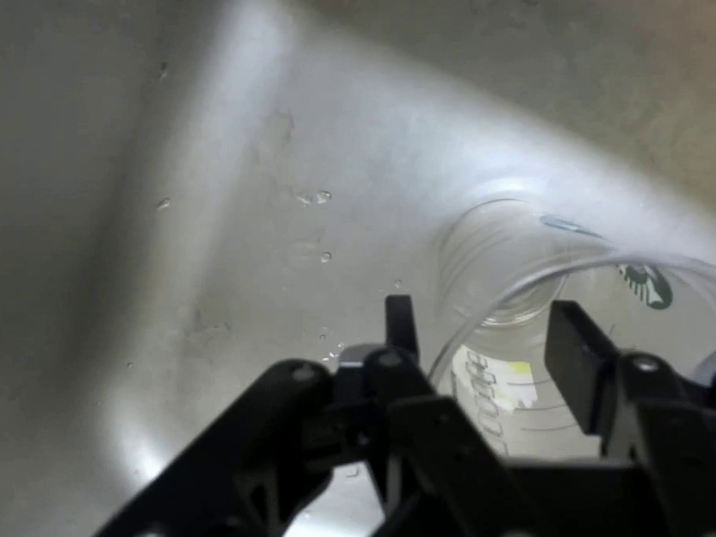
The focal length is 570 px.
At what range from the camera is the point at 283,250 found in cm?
27.3

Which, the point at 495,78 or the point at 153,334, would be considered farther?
the point at 153,334

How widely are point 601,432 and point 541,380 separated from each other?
0.110m

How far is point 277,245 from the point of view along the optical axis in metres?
0.272

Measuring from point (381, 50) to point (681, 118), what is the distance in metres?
0.133

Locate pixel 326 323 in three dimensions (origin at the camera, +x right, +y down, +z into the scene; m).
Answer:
(-0.016, 0.028, 0.285)

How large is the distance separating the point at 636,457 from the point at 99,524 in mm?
269

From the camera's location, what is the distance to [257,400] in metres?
0.110

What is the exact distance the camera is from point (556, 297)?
0.899 ft

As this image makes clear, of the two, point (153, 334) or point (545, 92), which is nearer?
point (545, 92)

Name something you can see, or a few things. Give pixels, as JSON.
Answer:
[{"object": "cup", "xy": [647, 285]}]

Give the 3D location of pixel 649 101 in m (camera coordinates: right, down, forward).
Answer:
(0.126, -0.072, 0.243)

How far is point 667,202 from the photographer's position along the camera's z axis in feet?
0.847

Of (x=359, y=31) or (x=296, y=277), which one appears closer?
(x=359, y=31)

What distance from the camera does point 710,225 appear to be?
261 mm

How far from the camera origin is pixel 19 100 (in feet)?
0.505

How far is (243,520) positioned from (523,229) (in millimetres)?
209

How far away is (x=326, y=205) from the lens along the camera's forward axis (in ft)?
0.870
